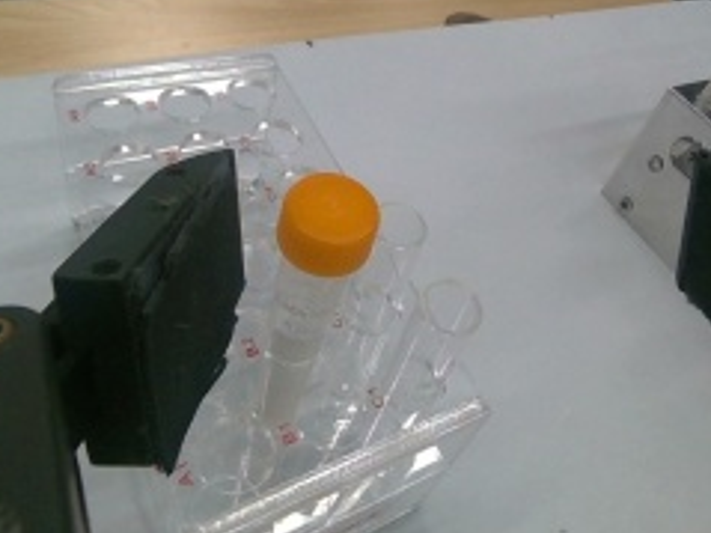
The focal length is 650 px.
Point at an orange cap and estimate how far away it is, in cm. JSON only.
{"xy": [328, 221], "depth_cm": 13.3}
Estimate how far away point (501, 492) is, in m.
0.225
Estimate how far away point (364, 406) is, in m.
0.162
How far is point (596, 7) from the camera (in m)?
0.567
